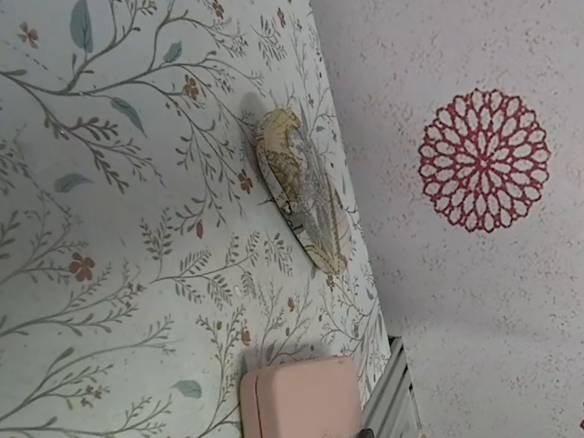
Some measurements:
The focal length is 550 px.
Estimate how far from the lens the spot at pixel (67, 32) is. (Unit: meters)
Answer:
0.326 m
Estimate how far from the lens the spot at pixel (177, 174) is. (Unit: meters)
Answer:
0.382 m
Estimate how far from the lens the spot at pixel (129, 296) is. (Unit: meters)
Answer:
0.319 m
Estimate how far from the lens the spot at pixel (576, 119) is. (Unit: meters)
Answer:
0.632 m
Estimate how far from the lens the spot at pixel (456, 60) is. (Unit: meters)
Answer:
0.679 m
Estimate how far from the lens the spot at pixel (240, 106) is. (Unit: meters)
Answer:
0.472 m
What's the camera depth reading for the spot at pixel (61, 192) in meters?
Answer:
0.297 m
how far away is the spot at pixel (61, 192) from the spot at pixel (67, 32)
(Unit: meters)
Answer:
0.081 m
